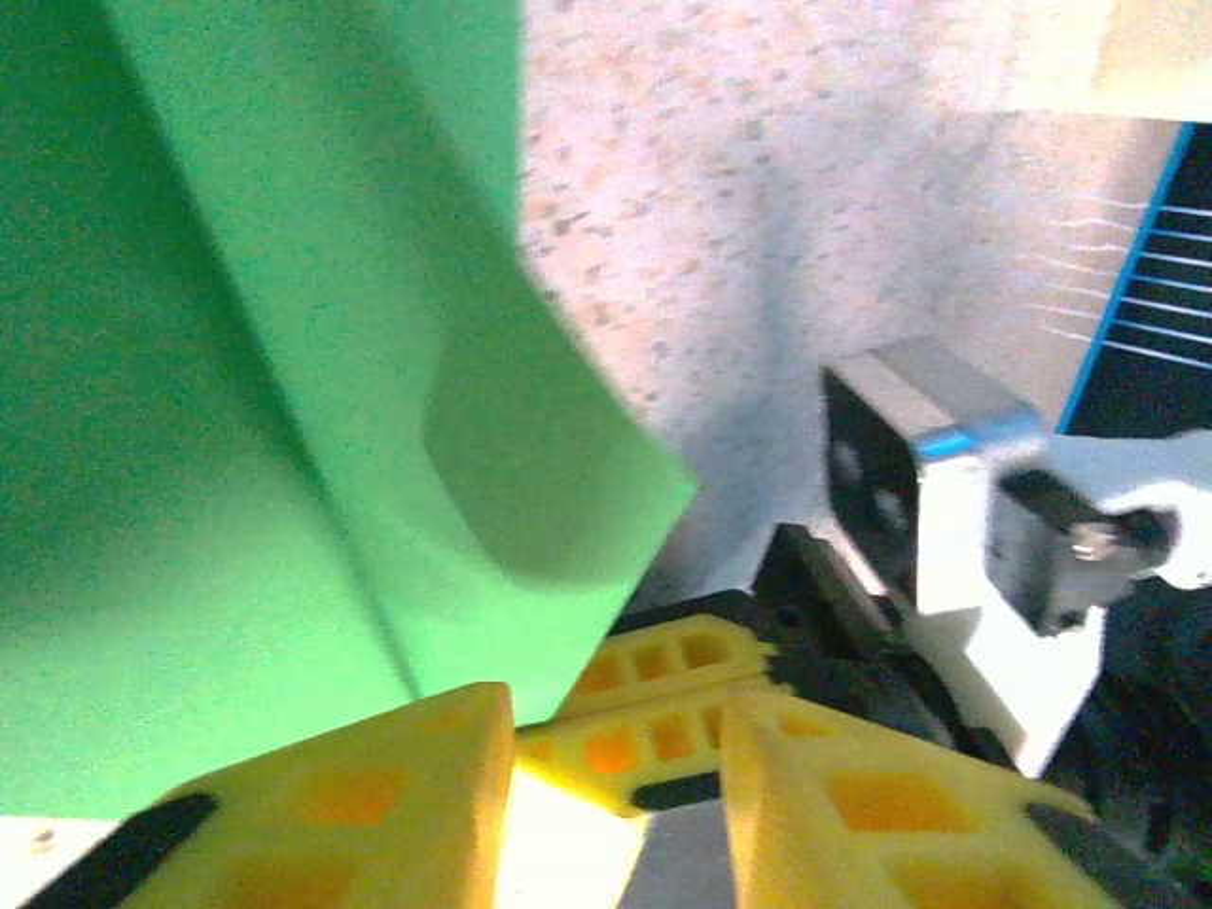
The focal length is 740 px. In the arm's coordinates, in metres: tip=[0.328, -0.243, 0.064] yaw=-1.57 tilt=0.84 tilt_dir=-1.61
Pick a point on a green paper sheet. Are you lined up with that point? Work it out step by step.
Green paper sheet: pixel (322, 478)
Spot straight below the gripper: (408, 573)
Offset right in the picture ~ -0.007 m
Offset up in the picture ~ 0.018 m
Picture right, in the arm's axes = (cos(yaw), sin(yaw)) = (cos(-1.57), sin(-1.57)) = (0.001, -1.000)
Picture up, in the arm's axes = (-sin(yaw), cos(yaw)) = (1.000, 0.001)
Move = offset right * picture right + offset up * picture up = -0.007 * (0.001, -1.000) + 0.018 * (1.000, 0.001) = (0.018, 0.007) m
Goal = tip + move = (0.328, -0.243) + (0.018, 0.007) = (0.346, -0.236) m
Length of the move = sqrt(0.018**2 + 0.007**2) = 0.019 m
Lined up (within 0.02 m)? 0.019 < 0.02, so yes
